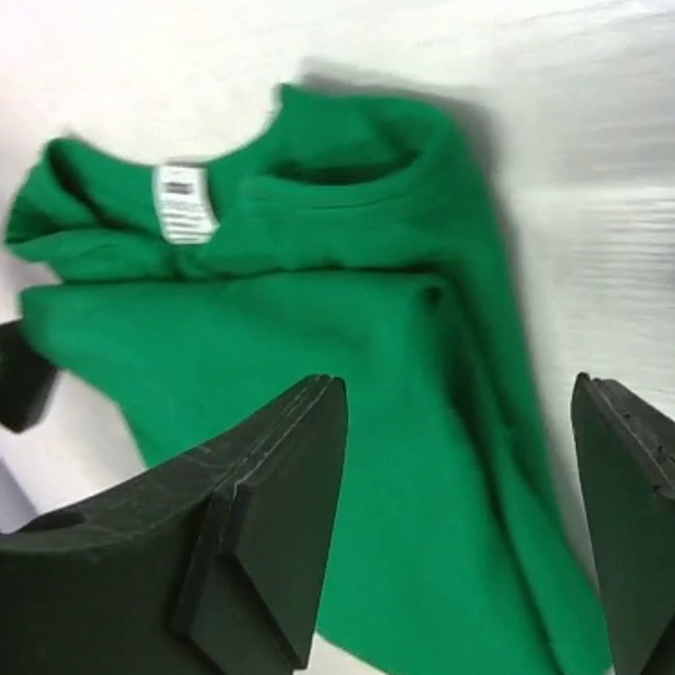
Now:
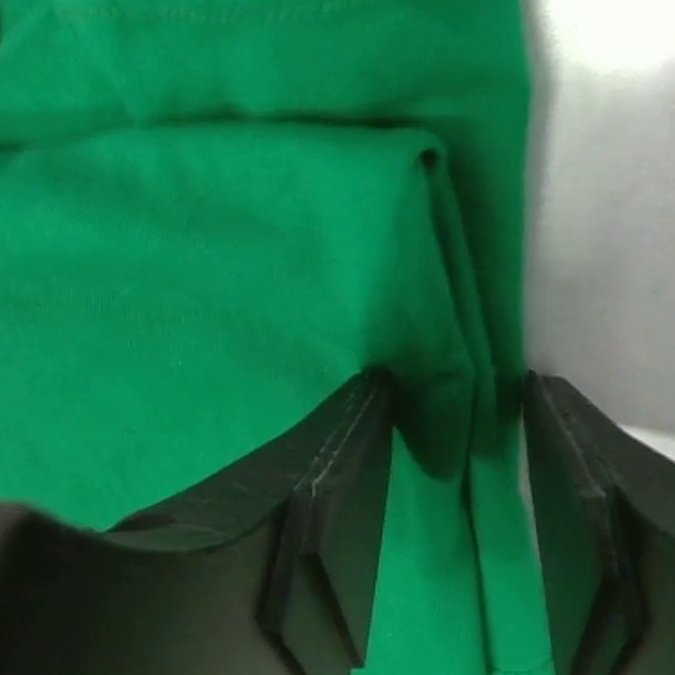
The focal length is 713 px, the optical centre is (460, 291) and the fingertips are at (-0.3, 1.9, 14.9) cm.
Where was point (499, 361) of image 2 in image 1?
[517, 422]
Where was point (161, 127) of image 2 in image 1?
[298, 273]
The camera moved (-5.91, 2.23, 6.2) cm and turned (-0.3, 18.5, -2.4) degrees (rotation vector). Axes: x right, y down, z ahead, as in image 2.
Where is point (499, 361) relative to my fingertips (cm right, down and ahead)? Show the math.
Match in image 1: (517, 422)
Lens distortion: small
Corrected for the turn = (517, 422) rotated by (0.3, -18.5, 2.4) degrees = (278, 419)
Parallax in x = 278 − 499 = -221 px
Pixels from centre = 278 − 460 = -182 px
Depth = (focal length × move right − pixels from centre × move ahead) / parallax = (713 × (-5.91) − (-182) × 6.2) / (-221) = (-4213.83 − (-1128.4)) / (-221) = -3085.43 / (-221) = 14.0 cm
Right of the camera = (x − centre x) × depth / focal length = (499 − 460) × 14.0 / 713 = 0.8 cm
Down from the camera = (y − centre y) × depth / focal length = (361 − 291) × 14.0 / 713 = 1.4 cm
From the fingertips = (right, down, depth) − fingertips = (0.8, 1.4, 14.0) − (-0.3, 1.9, 14.9) = (1.1, -0.5, -0.9) cm
Would the fingertips close on that exact spot? maybe
